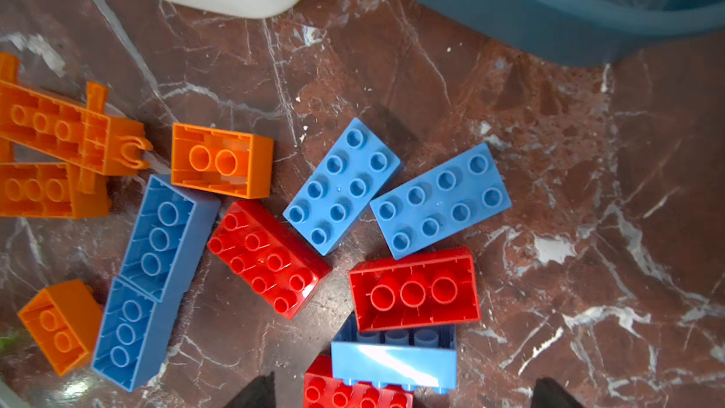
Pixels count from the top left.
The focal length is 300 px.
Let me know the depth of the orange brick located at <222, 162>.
About 16.2 cm.
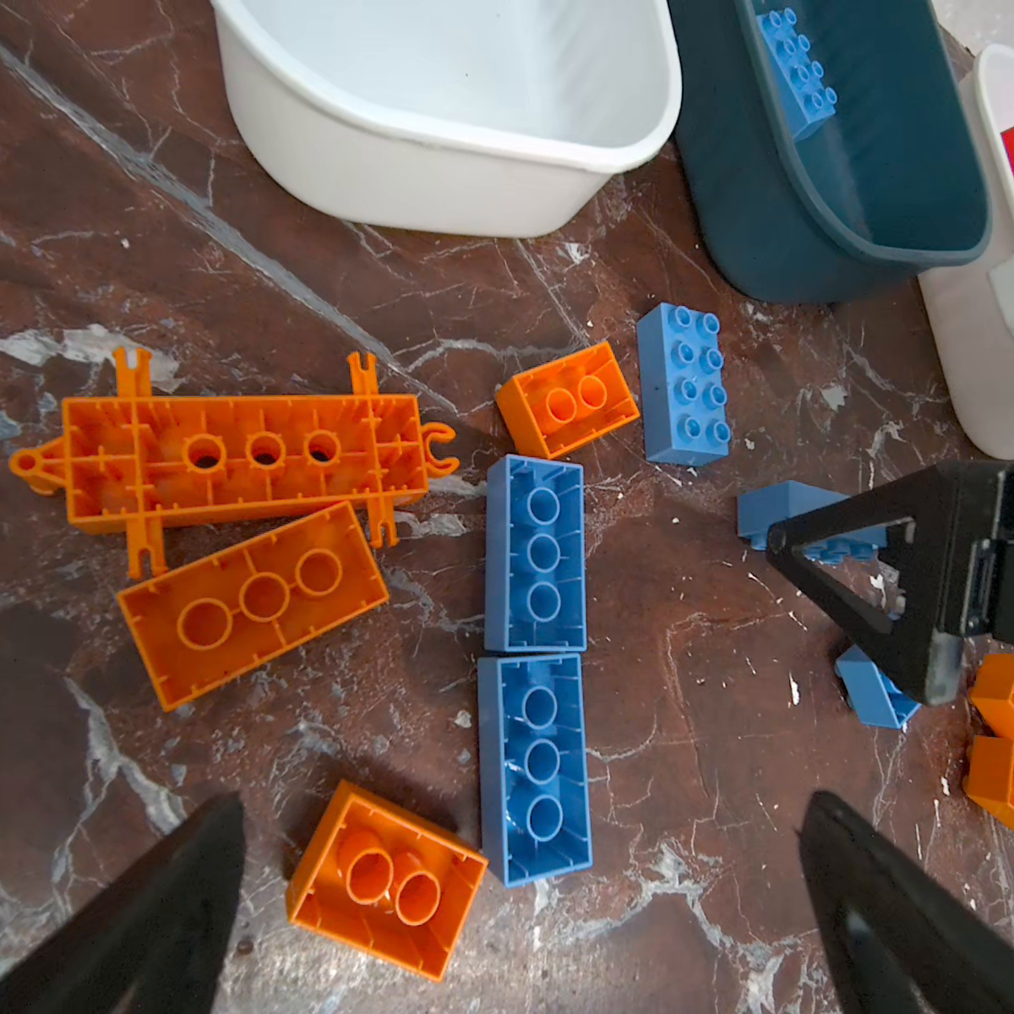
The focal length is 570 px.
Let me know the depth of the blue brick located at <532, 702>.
About 19.8 cm.
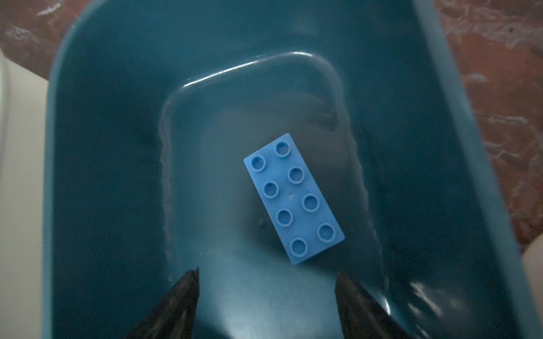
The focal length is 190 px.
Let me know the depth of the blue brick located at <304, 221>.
About 10.4 cm.
